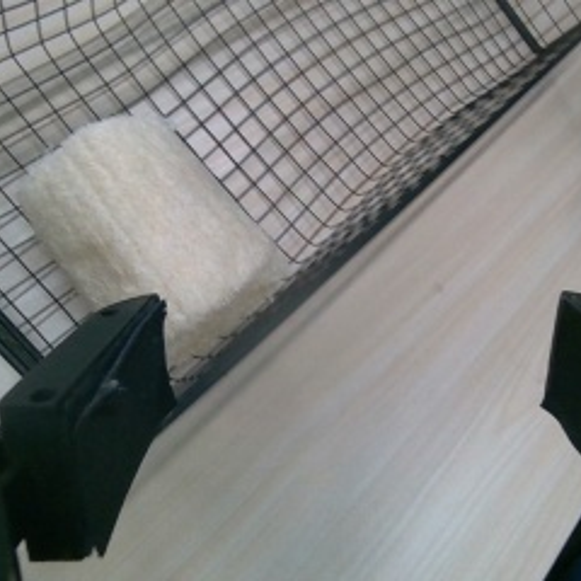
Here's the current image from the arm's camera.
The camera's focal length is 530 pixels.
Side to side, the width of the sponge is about 82 mm.
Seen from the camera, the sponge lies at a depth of 165 mm.
